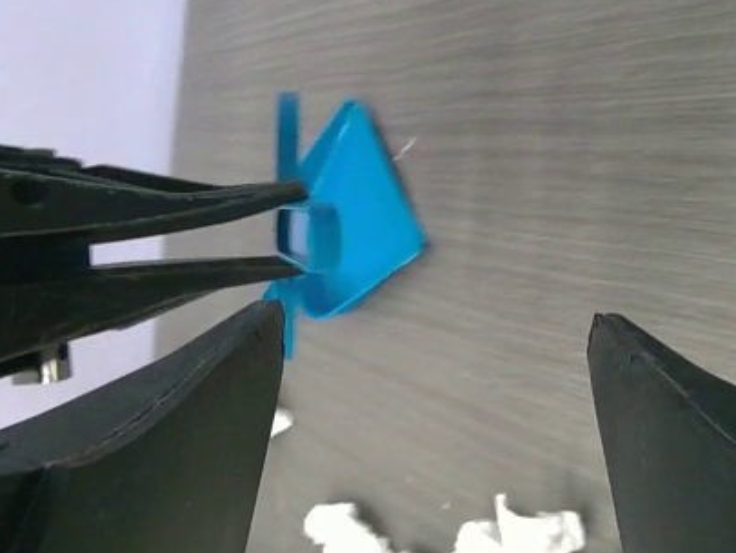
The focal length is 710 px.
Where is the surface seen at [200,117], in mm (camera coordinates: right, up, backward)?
(-165, 160, -725)

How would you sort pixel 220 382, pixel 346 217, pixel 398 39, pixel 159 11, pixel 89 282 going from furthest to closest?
pixel 159 11, pixel 346 217, pixel 398 39, pixel 89 282, pixel 220 382

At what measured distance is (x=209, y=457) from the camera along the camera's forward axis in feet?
0.35

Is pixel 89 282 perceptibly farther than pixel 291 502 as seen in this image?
No

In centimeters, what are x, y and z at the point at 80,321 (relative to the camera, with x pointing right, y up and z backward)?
(-7.7, -1.2, -20.3)

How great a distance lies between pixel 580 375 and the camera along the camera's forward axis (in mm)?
330

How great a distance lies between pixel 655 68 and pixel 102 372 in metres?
0.75

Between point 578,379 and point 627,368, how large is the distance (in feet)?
0.74

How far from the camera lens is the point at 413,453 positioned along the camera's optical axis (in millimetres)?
433

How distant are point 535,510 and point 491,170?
0.18 meters

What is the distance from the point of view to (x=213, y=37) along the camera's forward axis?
0.71 meters

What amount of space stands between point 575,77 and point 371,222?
0.18 meters

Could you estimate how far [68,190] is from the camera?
20.0 cm

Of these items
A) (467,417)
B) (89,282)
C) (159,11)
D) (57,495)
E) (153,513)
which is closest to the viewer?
(57,495)

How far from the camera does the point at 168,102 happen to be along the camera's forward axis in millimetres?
807

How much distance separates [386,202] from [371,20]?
12.9cm

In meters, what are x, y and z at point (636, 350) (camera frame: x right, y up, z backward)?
(0.043, -0.012, -0.110)

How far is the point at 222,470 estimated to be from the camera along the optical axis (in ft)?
0.37

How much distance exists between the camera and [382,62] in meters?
0.47

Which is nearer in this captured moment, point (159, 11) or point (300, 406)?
point (300, 406)

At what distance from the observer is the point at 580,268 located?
330 mm

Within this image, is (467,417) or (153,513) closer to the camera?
(153,513)

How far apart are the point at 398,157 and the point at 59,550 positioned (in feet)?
1.30
